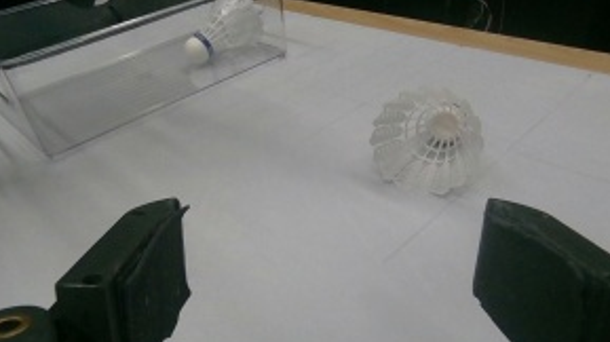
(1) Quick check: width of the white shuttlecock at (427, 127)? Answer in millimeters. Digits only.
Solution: 60
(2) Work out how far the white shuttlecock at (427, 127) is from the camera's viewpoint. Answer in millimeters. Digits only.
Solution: 256
